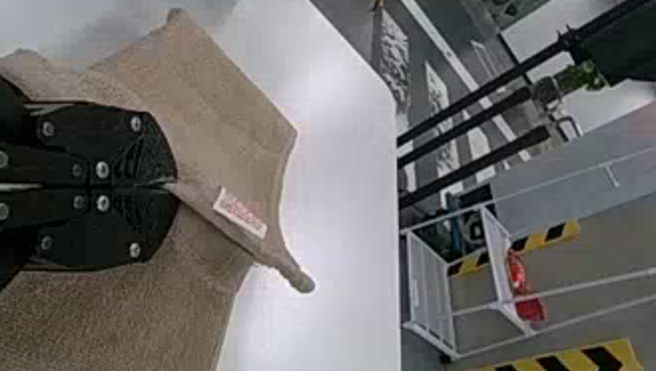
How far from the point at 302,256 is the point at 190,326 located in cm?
15.7

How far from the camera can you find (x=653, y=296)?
1.596 meters

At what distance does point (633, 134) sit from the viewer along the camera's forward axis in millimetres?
2240

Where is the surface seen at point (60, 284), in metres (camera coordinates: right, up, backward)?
(-0.139, -0.051, -0.221)

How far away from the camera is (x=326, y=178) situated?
1.684 ft

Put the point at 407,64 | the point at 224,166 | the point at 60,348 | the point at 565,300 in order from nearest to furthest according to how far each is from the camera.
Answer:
the point at 60,348, the point at 224,166, the point at 565,300, the point at 407,64

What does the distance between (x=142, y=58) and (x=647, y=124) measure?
2.601 m

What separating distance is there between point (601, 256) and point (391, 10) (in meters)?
3.326

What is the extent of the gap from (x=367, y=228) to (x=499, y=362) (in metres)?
1.792

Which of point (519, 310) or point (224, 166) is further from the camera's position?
point (519, 310)

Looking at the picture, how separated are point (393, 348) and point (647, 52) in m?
1.807

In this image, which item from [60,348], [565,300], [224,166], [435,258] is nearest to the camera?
[60,348]

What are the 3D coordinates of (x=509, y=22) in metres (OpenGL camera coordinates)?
(4.049, 3.633, -9.648)

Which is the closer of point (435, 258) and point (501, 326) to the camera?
point (501, 326)

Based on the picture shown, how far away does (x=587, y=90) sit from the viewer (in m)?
9.265

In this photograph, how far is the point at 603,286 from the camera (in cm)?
187.0

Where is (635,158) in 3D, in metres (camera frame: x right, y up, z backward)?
(1.419, 0.124, -1.999)

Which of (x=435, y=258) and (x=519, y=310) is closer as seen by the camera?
(x=519, y=310)

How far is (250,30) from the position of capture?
0.531 meters

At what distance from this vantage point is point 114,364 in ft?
0.749

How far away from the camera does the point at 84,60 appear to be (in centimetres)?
32.8

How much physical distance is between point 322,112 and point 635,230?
194.5 cm

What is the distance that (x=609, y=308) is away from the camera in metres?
1.699
